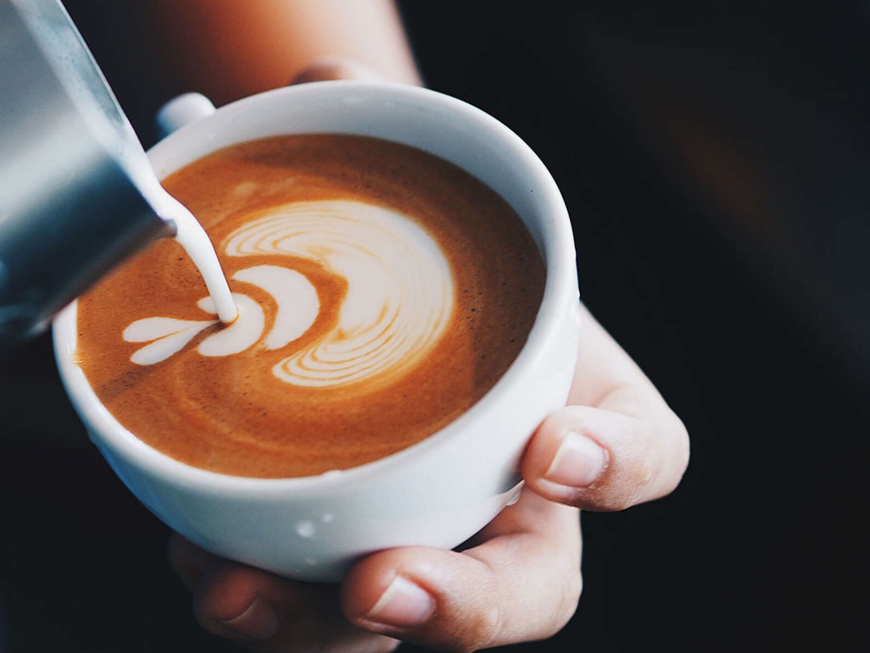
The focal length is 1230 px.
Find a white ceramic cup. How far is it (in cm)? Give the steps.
Position in the image: (399, 479)
Edges: (288, 576), (454, 100)
Size in the image = √((454 - 288)² + (576 - 100)²) = 504 px
Real size ≈ 9.5 cm
Depth = focal length × real size / size in the image = 1230 × 9.5 / 504 = 23.2 cm
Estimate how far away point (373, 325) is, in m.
0.26
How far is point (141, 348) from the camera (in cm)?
26.1
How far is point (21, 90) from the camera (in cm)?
19.0
